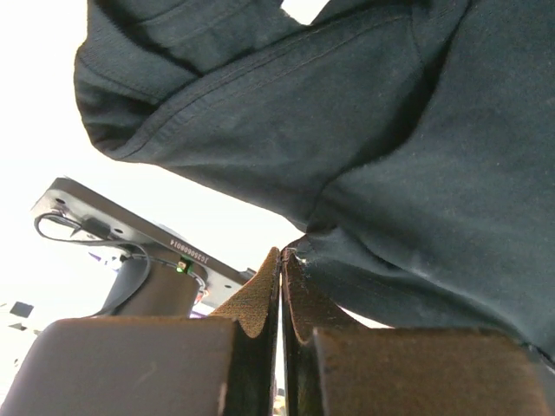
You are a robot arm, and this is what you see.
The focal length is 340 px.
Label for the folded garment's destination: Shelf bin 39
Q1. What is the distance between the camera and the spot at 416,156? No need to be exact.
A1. 5 in

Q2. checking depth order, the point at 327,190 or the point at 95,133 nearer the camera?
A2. the point at 95,133

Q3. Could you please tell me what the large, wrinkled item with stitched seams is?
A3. It is a piece of fabric that looks like a garment.

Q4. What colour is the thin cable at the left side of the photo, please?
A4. The cable is black.

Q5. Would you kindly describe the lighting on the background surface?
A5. Very bright and overexposed.

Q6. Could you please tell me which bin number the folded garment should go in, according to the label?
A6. Shelf bin 39

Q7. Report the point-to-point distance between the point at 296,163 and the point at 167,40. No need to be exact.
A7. 3 in

